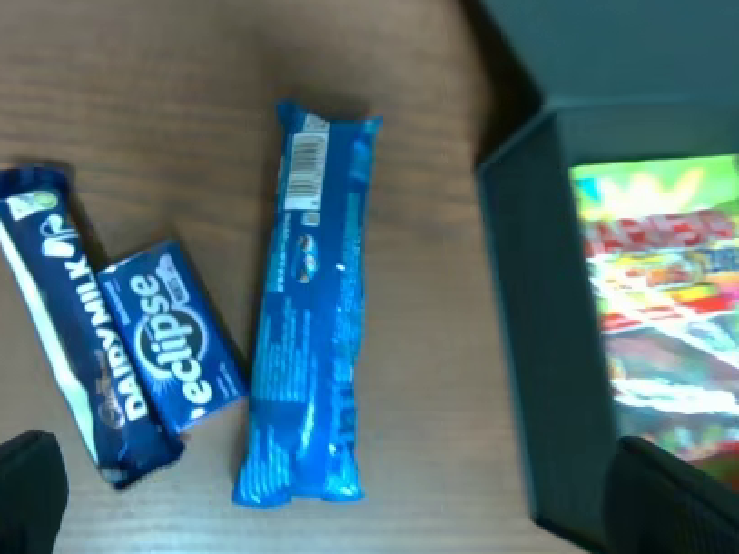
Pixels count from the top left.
From where the picture was taken, point column 738, row 102 is about 269 mm away.
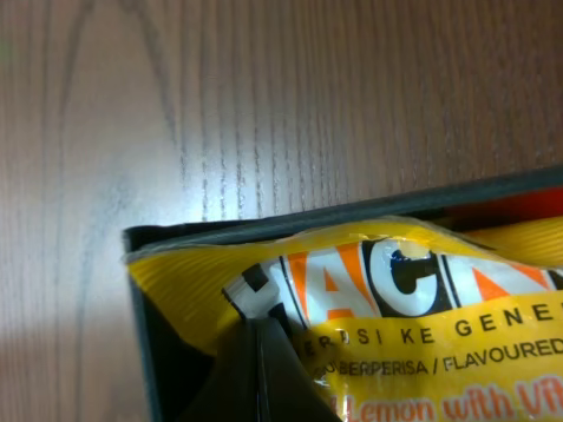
From where the picture was taken, point column 462, row 333 is about 95 mm away.
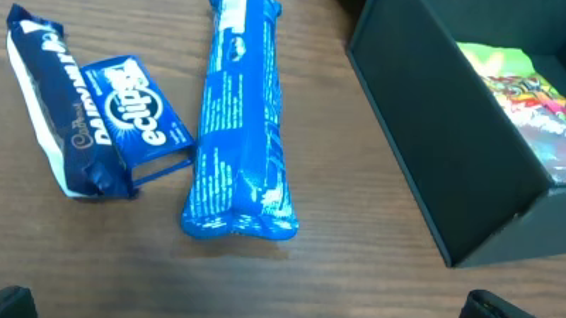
From where the picture was taken, point column 188, row 170 is about 258 mm away.
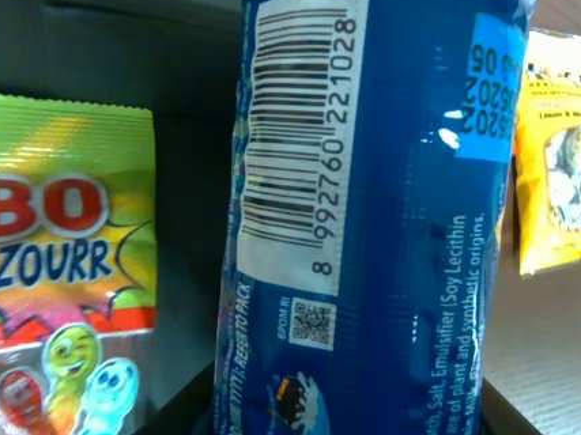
From where the picture was taken, point column 197, row 177 is about 197 mm away.
